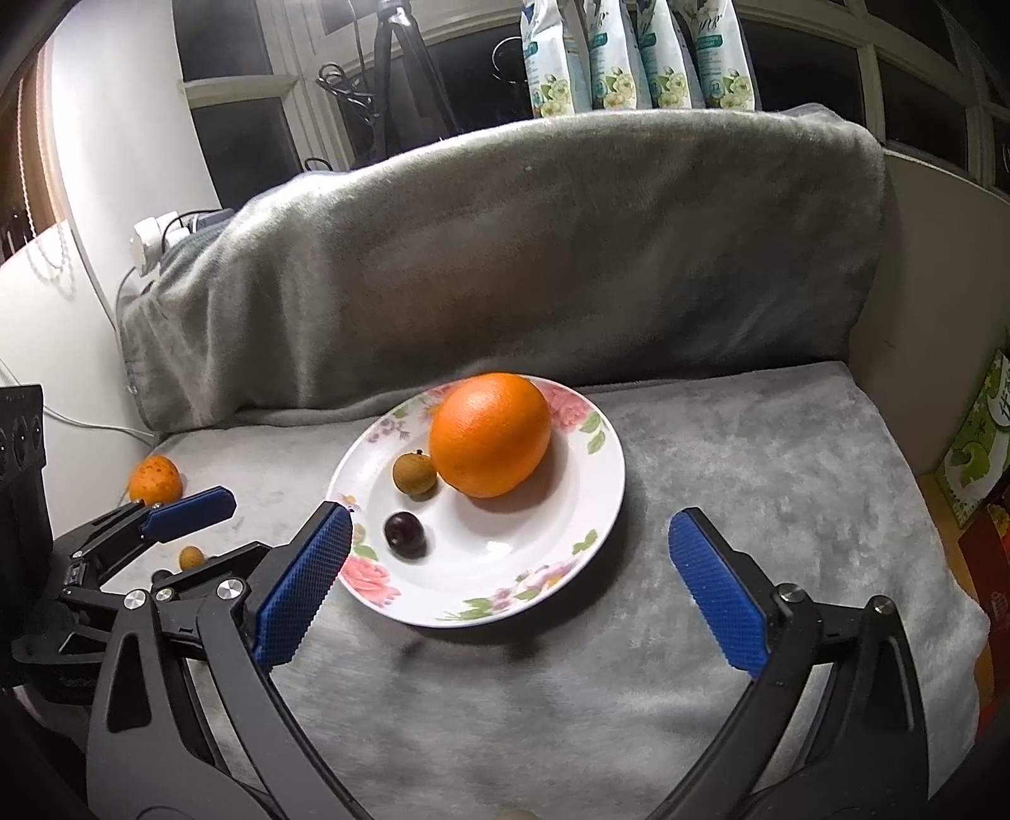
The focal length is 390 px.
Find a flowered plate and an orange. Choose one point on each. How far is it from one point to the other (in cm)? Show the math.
Flowered plate: at (496, 556), depth: about 19.9 cm
Orange: at (489, 436), depth: about 19.7 cm
Offset across the image: about 6.6 cm
Depth offset = 19.9 - 19.7 = 0.2 cm
Total distance = sqrt(offset across the image^2 + depth offset^2) = sqrt(6.6^2 + 0.2^2) = 6.6 cm
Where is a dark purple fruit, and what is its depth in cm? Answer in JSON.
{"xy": [404, 533], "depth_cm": 20.2}
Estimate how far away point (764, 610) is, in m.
0.058
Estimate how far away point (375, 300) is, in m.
0.264
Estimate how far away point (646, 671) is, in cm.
13.3
